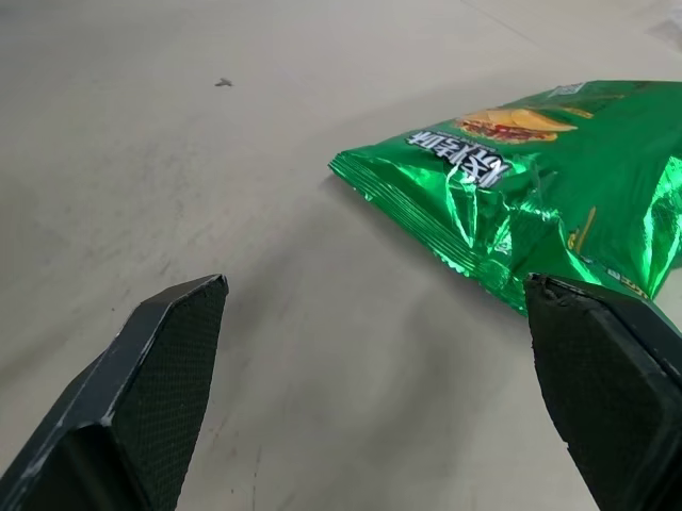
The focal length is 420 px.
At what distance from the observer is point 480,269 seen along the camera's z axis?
14.4cm

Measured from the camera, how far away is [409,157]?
15.6 cm

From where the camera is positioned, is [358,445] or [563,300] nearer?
[563,300]

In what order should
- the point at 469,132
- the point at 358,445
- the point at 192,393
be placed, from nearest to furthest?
1. the point at 192,393
2. the point at 358,445
3. the point at 469,132

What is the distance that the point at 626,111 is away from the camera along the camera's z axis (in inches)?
6.54

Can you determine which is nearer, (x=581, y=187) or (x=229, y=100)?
(x=581, y=187)

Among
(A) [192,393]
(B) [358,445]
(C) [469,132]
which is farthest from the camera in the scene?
(C) [469,132]

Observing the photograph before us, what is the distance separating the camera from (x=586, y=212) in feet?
0.454

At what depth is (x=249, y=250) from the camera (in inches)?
5.93

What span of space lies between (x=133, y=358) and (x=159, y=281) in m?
0.082

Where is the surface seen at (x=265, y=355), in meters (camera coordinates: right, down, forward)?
(-0.021, 0.030, 0.126)

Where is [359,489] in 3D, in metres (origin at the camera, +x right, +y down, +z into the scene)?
(0.006, 0.059, 0.106)

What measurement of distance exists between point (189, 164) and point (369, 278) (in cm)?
8.8

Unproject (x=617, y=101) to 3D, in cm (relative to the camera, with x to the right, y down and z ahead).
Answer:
(11.7, -6.4, 17.2)

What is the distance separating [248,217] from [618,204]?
132 mm

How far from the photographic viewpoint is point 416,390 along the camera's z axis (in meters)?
0.125

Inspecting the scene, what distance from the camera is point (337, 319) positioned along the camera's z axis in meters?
0.137

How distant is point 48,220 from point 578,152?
19.0 cm

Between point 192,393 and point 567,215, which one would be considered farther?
point 567,215

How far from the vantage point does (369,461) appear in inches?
4.37

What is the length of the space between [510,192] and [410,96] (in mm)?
101

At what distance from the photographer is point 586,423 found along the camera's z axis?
73 mm

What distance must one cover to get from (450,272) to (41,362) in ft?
0.434
